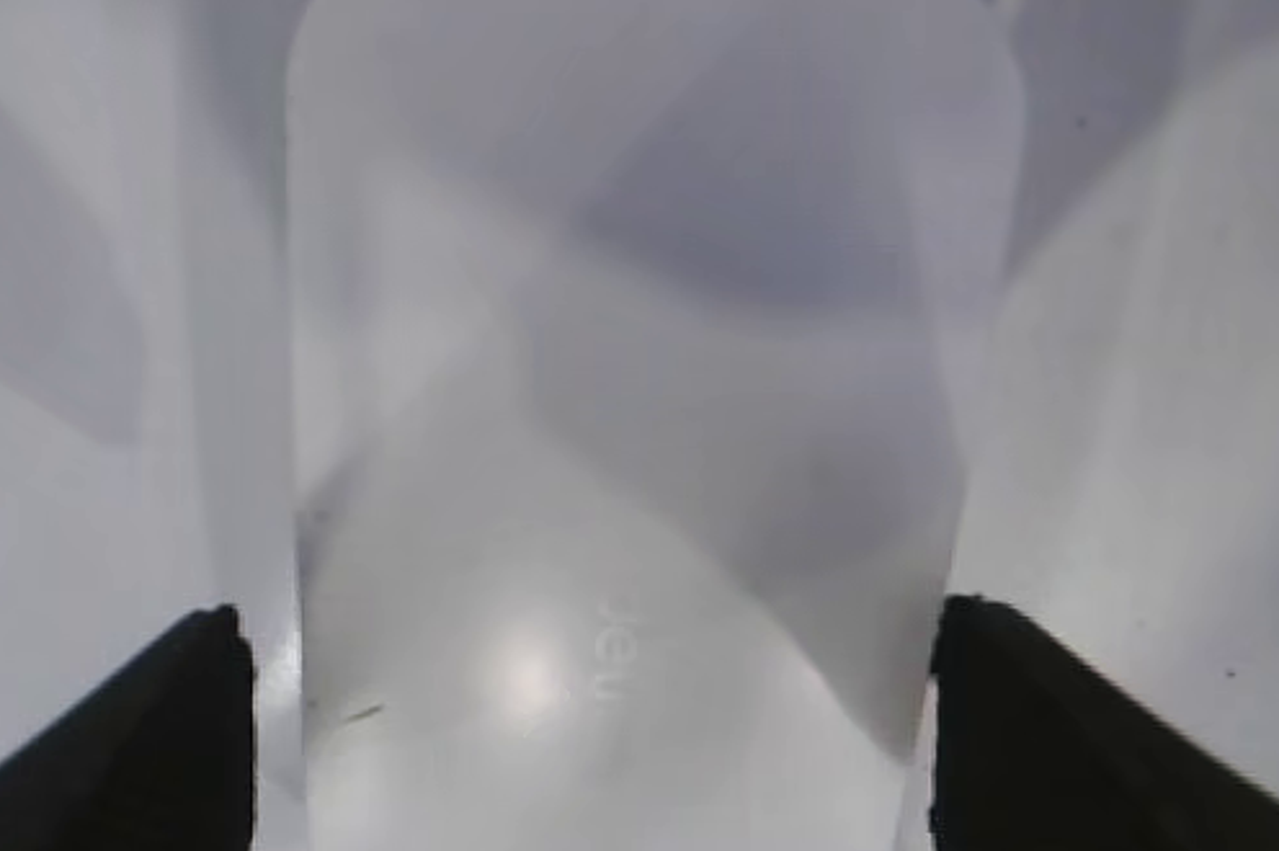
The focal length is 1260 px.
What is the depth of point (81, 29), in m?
0.135
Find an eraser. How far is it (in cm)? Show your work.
Position in the image: (648, 315)
Edges: (297, 487), (959, 509)
Apparent span = sqrt((959 - 297)^2 + (509 - 487)^2) = 662 px
Real span ≈ 6.1 cm
Depth = focal length * real span / apparent span = 1260 * 6.1 / 662 = 11.6 cm
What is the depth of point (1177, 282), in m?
0.152
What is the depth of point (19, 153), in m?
0.140
